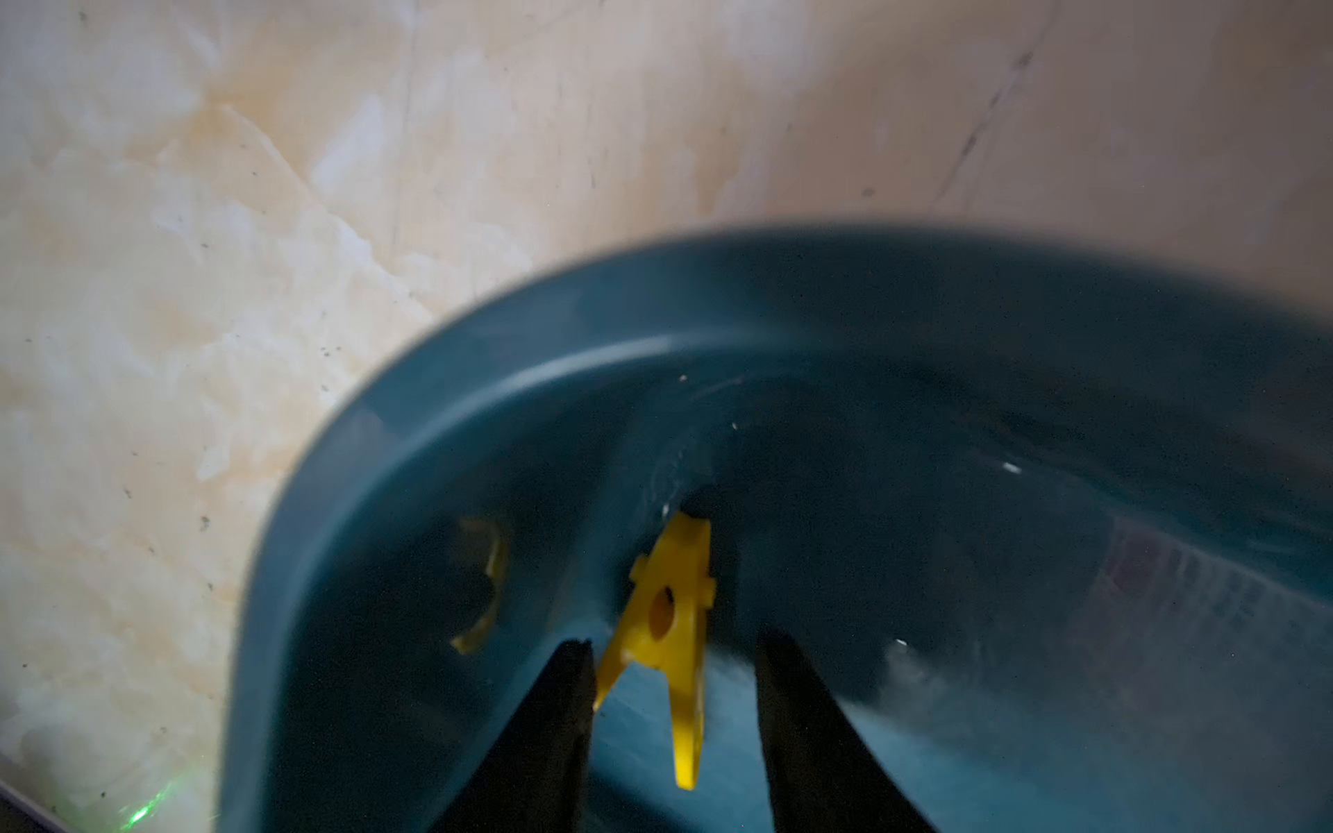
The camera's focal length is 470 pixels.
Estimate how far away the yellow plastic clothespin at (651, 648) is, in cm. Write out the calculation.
Real size ≈ 1.9 cm
Edges: (609, 644), (703, 653)
Apparent size = sqrt((703 - 609)^2 + (653 - 644)^2) = 94 px
Depth = focal length * real size / apparent size = 470 * 1.9 / 94 = 9.5 cm
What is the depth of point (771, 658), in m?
0.086
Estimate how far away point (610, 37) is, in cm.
8.4
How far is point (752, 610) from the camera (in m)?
0.099
